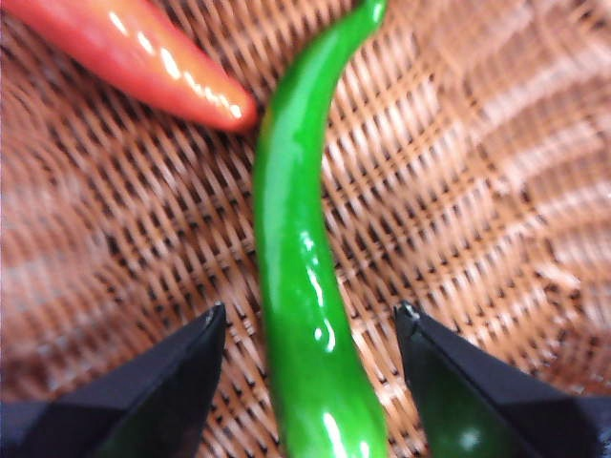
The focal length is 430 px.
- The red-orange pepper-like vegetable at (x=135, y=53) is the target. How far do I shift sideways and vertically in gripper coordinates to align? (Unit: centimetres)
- 5.1 cm to the left and 7.5 cm up
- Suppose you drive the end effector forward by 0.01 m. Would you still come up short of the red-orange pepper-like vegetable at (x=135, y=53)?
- Yes
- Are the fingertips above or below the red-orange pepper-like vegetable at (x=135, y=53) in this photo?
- Below
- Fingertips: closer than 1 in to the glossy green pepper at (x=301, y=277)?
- Yes
